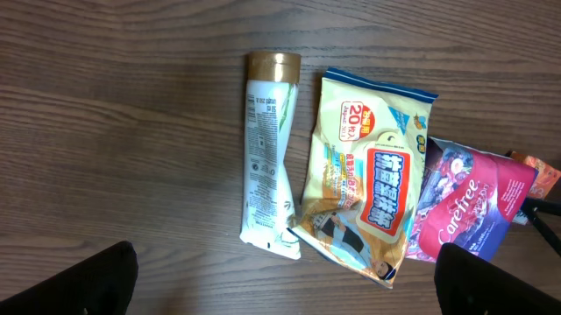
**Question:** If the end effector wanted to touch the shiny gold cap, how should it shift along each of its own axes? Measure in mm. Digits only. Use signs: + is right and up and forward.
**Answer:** (-6, 36, 184)

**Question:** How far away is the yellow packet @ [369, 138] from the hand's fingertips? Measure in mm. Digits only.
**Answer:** 208

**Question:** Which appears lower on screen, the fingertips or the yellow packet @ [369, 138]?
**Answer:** the fingertips

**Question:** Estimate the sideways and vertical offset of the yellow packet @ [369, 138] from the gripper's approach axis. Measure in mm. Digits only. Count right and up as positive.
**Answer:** (86, -32)

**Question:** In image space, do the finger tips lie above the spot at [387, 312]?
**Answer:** yes

